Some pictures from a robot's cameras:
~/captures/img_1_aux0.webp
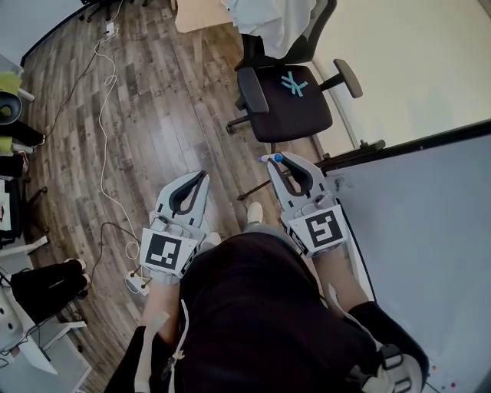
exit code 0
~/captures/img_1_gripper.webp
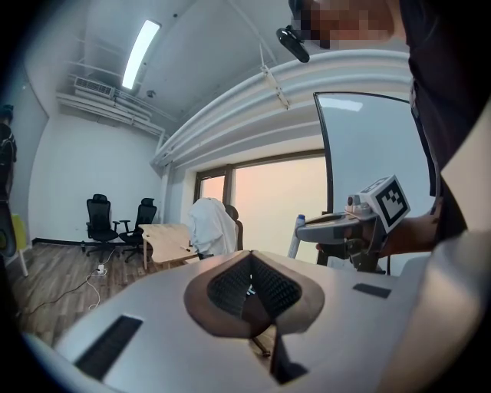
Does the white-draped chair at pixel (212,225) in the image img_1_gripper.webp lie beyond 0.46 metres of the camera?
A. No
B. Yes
B. Yes
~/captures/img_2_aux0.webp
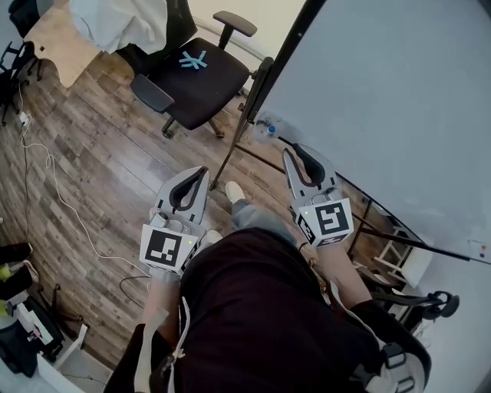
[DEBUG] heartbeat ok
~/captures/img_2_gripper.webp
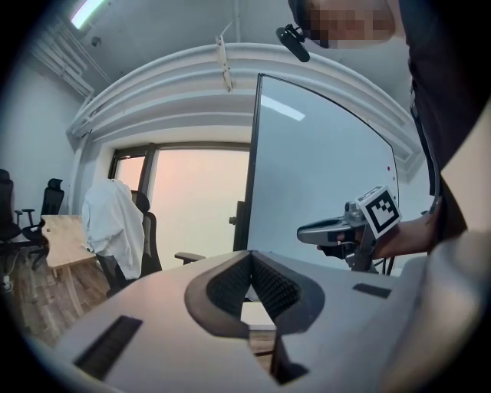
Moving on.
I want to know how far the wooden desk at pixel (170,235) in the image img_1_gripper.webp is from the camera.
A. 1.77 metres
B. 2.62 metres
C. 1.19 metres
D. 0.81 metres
C. 1.19 metres
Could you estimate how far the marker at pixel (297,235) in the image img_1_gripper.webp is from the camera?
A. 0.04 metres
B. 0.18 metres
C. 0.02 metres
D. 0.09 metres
B. 0.18 metres
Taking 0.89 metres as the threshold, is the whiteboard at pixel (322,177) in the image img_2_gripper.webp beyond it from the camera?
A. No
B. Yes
A. No
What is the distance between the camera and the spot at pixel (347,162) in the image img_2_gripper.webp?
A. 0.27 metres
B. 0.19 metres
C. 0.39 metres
C. 0.39 metres
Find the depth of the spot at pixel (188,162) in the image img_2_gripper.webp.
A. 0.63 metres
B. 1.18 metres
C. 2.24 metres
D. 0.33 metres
B. 1.18 metres
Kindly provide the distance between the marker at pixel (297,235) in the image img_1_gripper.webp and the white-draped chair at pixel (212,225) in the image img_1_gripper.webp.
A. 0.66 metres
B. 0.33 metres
A. 0.66 metres
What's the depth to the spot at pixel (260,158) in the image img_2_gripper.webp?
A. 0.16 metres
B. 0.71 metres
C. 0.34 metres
C. 0.34 metres
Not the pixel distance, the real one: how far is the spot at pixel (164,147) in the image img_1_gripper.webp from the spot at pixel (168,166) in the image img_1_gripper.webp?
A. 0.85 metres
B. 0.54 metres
A. 0.85 metres
